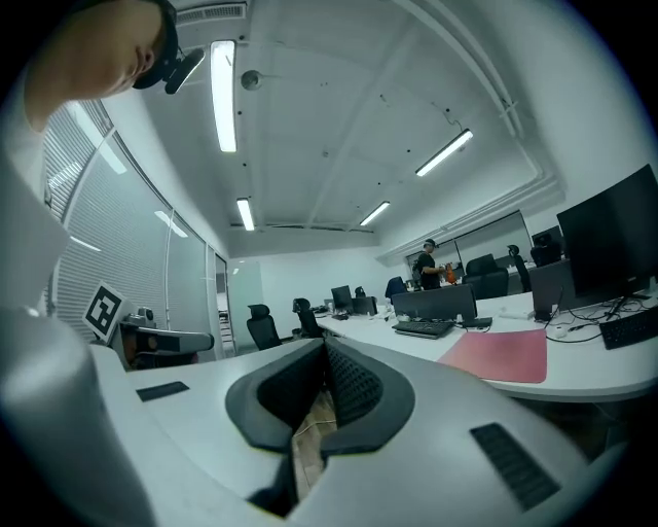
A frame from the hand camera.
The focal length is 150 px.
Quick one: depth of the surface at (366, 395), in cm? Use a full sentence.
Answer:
The range from the camera to the surface at (366, 395) is 6.1 centimetres.
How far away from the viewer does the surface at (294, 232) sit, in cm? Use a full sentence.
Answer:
From the lens, the surface at (294, 232) is about 479.6 centimetres away.
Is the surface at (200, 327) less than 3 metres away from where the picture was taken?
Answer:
Yes.
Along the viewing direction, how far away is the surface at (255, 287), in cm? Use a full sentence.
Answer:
The surface at (255, 287) appears at a camera distance of 390.0 centimetres.
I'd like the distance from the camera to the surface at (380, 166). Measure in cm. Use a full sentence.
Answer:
The z-distance from the camera to the surface at (380, 166) is 289.9 centimetres.
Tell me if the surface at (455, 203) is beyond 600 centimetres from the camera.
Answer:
No.
